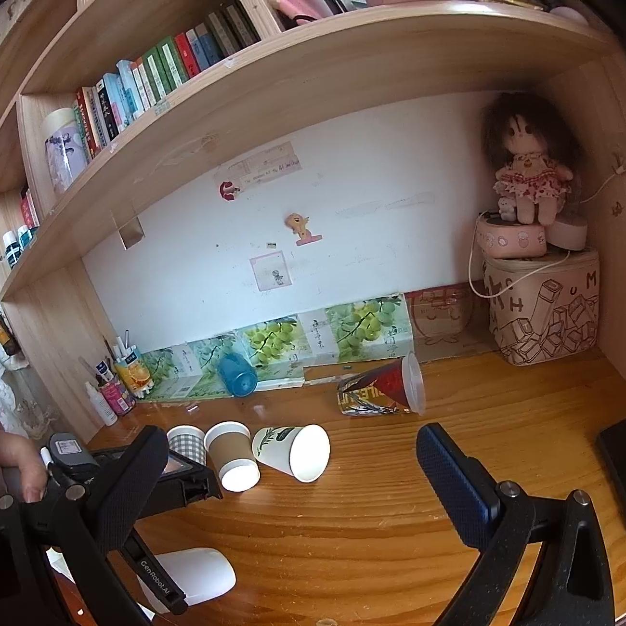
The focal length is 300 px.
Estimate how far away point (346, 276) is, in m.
0.53
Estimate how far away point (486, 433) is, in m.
0.30
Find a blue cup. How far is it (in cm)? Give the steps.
Location: (236, 372)
Opposite edges: (223, 381), (252, 366)
Size in the image = √((252 - 223)² + (381 - 366)²) = 33 px
Actual size ≈ 6.6 cm
Depth = focal length · actual size / size in the image = 300 · 6.6 / 33 = 60.0 cm
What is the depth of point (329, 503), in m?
0.31
